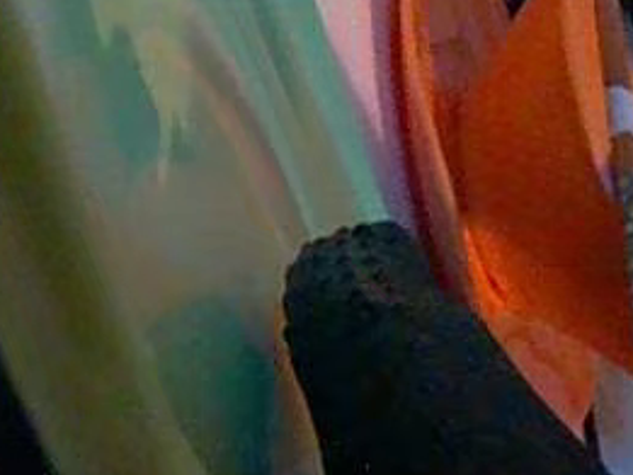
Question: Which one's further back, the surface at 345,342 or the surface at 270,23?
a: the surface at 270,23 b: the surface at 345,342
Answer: a

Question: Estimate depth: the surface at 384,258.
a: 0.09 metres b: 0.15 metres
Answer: a

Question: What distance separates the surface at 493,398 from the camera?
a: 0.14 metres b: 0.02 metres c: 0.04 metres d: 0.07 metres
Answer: d

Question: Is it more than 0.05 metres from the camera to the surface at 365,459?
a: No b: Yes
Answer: b

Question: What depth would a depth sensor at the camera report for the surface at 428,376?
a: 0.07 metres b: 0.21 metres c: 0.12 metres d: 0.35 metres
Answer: a

